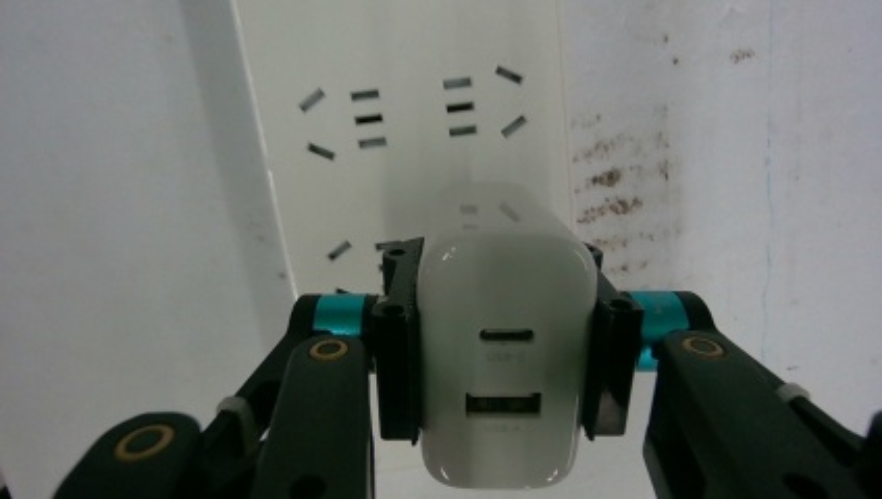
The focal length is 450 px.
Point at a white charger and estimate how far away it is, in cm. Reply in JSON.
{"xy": [506, 285], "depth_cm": 7.6}
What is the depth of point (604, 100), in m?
0.153
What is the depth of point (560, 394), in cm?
8.2
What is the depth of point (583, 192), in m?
0.160
